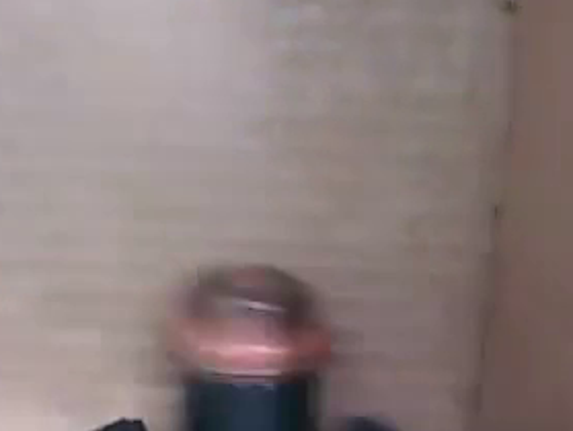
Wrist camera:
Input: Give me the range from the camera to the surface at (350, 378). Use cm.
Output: approx. 12.6 centimeters
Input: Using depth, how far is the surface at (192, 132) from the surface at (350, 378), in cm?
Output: approx. 4.0 centimeters
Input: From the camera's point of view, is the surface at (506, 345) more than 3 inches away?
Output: yes
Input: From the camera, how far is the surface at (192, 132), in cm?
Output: approx. 11.9 centimeters
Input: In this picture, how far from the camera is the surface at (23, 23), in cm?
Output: approx. 11.8 centimeters
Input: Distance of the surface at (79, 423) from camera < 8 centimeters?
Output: no
